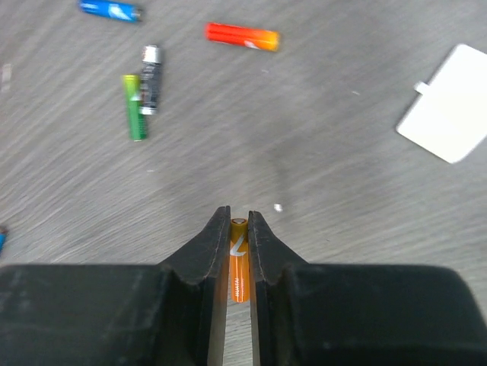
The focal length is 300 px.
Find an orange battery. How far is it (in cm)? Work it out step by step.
Pixel: (240, 263)
Edge pixels: (239, 218), (239, 302)
Size in pixels = 302 - 218 = 84 px
Physical size ≈ 4.1 cm
Distance = focal length × physical size / size in pixels = 300 × 4.1 / 84 = 14.6 cm
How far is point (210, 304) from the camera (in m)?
0.063
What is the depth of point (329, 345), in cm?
2.9
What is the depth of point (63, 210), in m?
0.252
